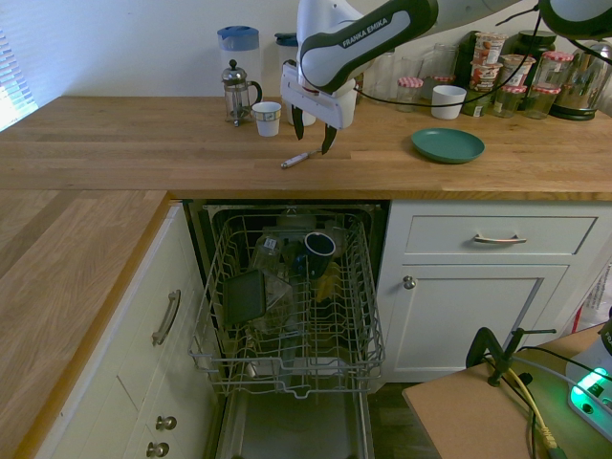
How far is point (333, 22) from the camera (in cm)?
70.8
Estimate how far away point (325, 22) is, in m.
0.708
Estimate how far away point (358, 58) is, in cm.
61.4
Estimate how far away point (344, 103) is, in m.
0.800
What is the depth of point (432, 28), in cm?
55.2
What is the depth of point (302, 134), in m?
0.980
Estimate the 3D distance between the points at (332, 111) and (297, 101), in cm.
10.8
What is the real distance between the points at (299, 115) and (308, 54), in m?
0.276
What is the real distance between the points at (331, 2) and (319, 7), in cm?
2.2
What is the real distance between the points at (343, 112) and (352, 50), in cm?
20.1
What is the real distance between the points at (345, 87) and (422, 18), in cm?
26.0
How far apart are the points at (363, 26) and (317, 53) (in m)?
0.091
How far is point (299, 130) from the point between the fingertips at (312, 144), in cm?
4.7
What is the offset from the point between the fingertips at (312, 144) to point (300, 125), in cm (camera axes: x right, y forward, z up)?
-2.9, -1.2, 4.5
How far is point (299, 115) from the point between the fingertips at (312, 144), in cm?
8.0
